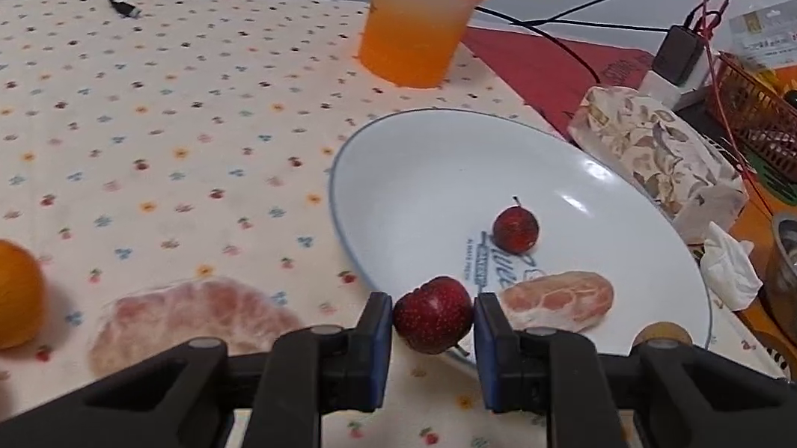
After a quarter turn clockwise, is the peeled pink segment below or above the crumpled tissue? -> above
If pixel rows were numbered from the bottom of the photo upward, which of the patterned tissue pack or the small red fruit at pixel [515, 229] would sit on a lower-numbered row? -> the small red fruit
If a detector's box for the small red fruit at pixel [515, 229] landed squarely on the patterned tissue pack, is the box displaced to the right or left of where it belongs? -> right
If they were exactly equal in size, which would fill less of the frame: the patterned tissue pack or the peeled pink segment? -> the patterned tissue pack
